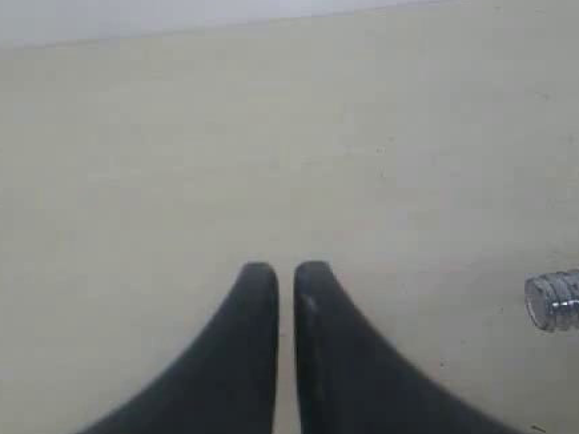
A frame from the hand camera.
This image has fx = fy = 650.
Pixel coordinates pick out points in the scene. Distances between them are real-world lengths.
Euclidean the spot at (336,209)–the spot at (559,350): 5.8 in
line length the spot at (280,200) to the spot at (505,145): 6.0 in
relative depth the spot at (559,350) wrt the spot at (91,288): -2.5 in
